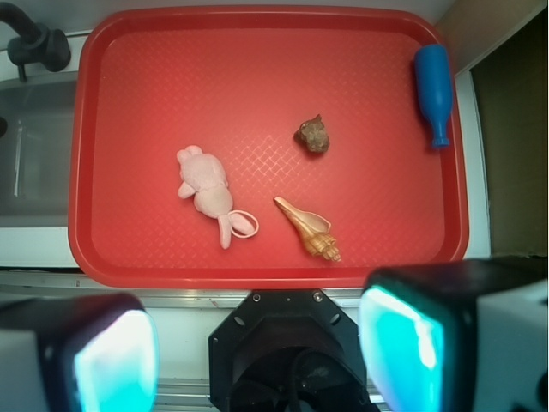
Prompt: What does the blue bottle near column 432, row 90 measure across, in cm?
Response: 3.4cm

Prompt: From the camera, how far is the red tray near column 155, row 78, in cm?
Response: 29.9cm

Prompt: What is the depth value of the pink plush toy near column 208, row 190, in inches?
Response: 10.2in

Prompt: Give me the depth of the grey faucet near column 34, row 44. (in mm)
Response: 261mm

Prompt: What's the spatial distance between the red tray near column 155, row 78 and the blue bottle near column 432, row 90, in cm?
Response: 29.3cm

